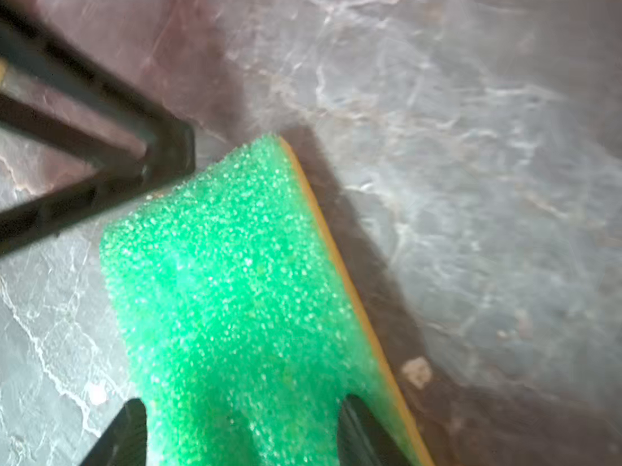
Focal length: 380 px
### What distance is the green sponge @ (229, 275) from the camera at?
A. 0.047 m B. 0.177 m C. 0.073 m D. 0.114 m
D.

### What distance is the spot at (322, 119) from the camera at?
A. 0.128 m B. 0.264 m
A.

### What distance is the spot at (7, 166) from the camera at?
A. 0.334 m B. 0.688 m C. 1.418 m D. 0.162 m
D.

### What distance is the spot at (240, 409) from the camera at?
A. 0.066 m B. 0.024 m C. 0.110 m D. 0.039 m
C.

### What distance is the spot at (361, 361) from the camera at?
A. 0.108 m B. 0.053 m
A.

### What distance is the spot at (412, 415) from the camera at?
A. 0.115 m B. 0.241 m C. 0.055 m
A.

